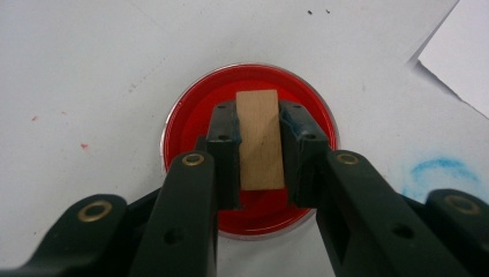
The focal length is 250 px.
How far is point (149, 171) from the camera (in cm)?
12.4
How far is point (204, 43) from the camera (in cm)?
13.6
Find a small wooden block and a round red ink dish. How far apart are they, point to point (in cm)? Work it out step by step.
Small wooden block: at (257, 102), depth ≈ 9.5 cm
Round red ink dish: at (266, 217), depth ≈ 10.5 cm
Difference across the image ≈ 4.7 cm
Depth difference = 10.5 − 9.5 = 1.0 cm
Distance = √(difference across the image² + depth difference²) = √(4.7² + 1.0²) = 4.8 cm
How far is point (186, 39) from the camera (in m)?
0.137
